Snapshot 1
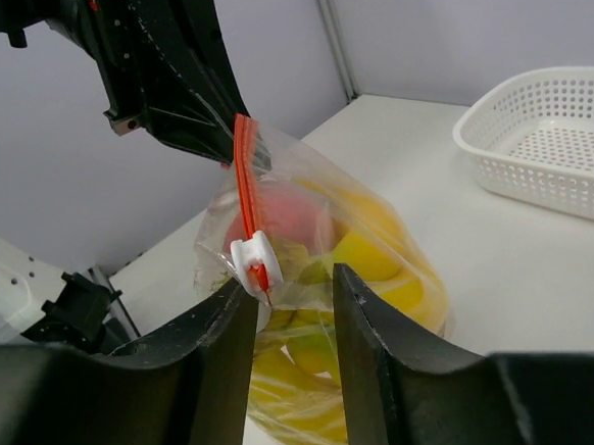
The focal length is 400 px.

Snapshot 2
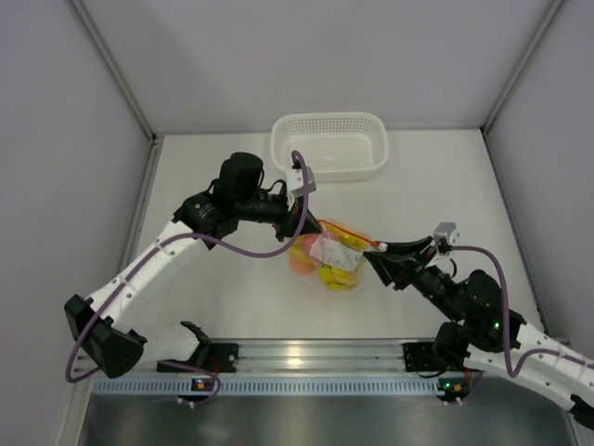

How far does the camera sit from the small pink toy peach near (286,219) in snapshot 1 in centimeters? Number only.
16.9

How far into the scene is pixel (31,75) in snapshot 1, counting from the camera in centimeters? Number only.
64.3

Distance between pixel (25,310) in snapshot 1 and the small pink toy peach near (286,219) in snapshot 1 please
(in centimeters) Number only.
40.9

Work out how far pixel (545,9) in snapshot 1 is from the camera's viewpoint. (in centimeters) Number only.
57.1

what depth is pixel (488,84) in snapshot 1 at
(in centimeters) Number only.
71.7

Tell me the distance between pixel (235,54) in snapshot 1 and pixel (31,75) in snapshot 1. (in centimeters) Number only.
37.1

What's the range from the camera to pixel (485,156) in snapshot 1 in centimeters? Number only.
49.3

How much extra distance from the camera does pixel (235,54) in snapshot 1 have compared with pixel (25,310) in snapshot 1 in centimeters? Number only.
39.1

